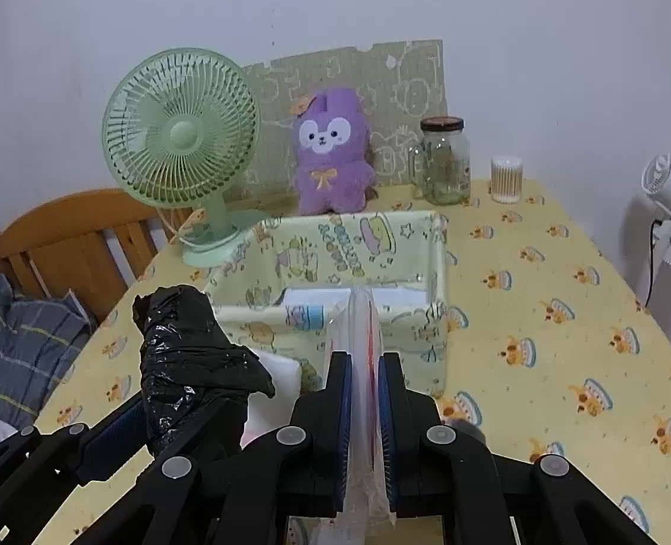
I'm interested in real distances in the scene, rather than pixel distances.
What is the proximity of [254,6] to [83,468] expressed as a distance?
2.356 feet

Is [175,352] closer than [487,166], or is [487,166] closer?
[175,352]

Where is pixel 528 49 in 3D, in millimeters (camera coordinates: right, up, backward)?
(352, 419, -520)

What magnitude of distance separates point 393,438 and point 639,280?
2.764 feet

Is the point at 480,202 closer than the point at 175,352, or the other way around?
the point at 175,352

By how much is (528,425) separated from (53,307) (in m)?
1.154

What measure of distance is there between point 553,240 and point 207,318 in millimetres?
470

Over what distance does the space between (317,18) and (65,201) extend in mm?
769

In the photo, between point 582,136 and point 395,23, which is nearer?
point 395,23

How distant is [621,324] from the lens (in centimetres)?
29.3

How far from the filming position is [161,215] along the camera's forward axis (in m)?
0.757

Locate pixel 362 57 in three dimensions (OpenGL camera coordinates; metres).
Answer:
(0.043, 0.388, -0.581)

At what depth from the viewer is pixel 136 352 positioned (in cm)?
40.2

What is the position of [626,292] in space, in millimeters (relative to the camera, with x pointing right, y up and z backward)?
(338, -23, -328)

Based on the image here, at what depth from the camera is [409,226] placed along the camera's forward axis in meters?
0.362

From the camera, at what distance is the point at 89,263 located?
872mm

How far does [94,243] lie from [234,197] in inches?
17.74

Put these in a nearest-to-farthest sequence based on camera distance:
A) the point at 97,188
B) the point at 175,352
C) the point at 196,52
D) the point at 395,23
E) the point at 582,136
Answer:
the point at 175,352 < the point at 196,52 < the point at 395,23 < the point at 582,136 < the point at 97,188

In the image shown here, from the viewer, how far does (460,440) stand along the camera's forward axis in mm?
75

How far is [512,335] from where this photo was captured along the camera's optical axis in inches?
12.71

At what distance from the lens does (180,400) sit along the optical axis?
12.3 centimetres

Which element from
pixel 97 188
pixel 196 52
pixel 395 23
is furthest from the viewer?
pixel 97 188

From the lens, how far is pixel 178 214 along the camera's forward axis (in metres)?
0.748
